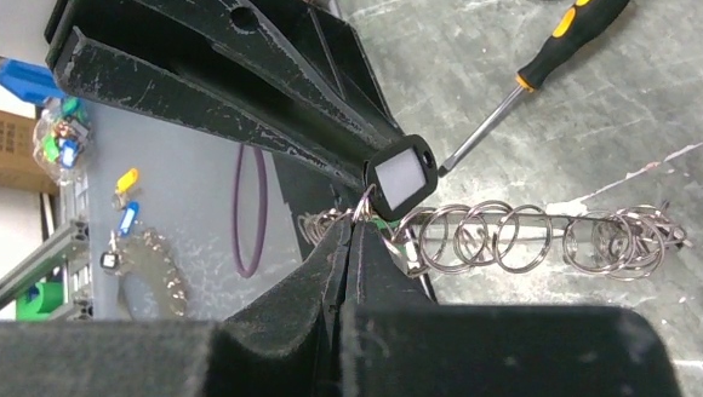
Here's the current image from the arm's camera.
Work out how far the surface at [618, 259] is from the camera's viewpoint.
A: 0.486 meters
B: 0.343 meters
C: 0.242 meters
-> B
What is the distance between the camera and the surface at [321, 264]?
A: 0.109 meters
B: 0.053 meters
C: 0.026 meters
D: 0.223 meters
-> A
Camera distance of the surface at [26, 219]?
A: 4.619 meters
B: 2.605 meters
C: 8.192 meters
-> B
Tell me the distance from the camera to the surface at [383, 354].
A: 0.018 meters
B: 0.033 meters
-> B
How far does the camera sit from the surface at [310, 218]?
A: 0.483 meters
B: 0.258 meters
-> A
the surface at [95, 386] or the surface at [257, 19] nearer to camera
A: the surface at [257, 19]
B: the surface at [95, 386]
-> B
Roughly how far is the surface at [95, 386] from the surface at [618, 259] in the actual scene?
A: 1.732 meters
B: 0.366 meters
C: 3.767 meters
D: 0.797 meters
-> B
